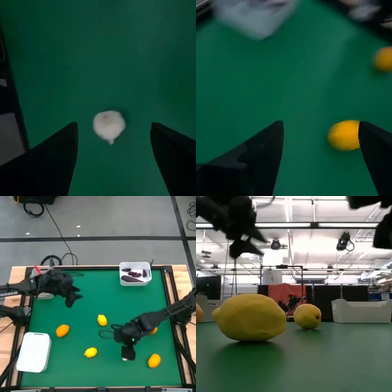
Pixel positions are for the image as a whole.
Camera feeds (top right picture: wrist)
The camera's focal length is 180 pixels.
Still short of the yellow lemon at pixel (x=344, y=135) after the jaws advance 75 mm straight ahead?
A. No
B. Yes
B
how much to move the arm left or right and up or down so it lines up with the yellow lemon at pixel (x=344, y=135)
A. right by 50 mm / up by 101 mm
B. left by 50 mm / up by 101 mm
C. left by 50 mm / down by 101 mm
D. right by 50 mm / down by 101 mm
D
